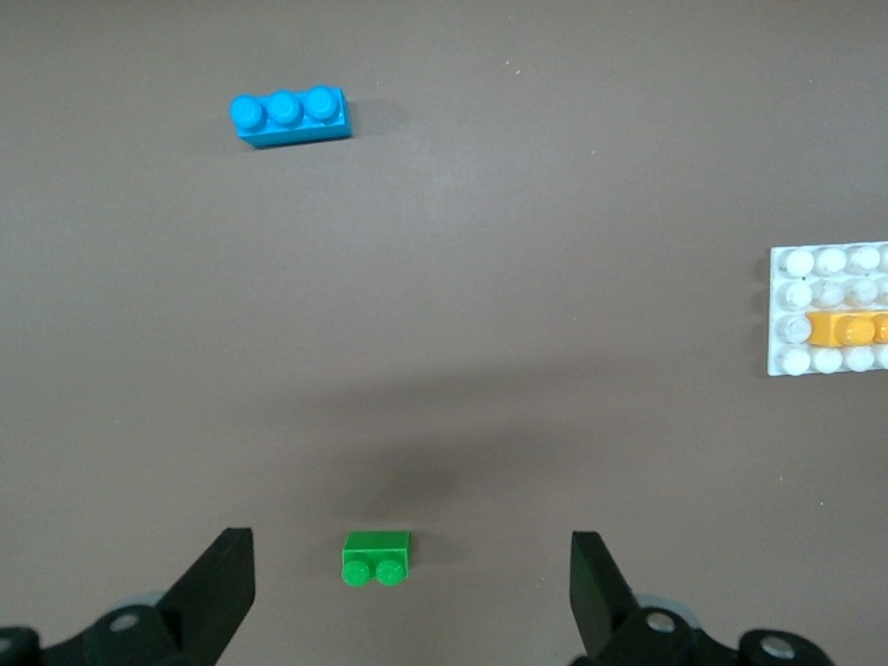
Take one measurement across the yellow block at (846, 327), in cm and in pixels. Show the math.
Physical span ≈ 3.2 cm
Edge pixels: (846, 311), (848, 346)
Apparent span = √((848 - 846)² + (346 - 311)²) = 35 px
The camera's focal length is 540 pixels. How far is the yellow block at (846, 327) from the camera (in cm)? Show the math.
Distance from the camera = focal length × physical span / apparent span = 540 × 3.2 / 35 = 49.4 cm
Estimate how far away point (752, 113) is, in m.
0.51
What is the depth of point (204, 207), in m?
0.51
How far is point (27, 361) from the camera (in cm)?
52.4
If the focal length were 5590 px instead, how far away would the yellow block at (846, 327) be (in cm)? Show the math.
Distance from the camera = focal length × physical span / apparent span = 5590 × 3.2 / 35 = 511.1 cm
